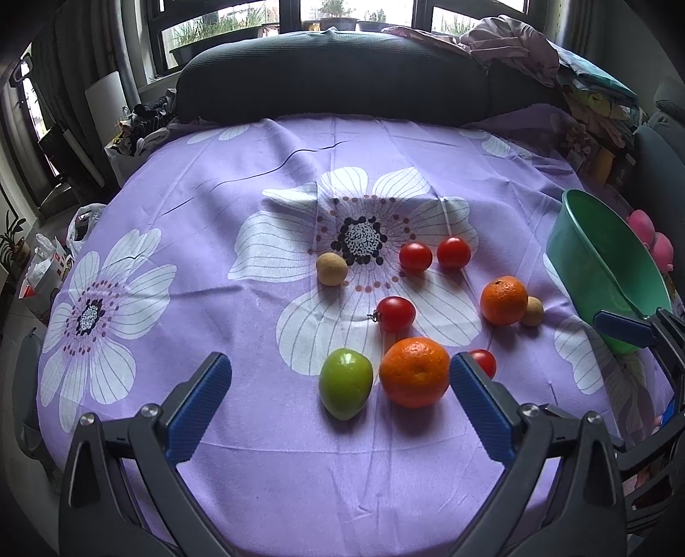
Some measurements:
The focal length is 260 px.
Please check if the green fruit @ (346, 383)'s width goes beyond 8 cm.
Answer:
no
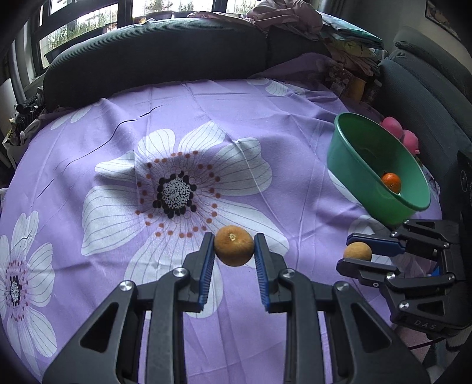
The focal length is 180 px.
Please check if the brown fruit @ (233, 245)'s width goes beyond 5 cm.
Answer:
no
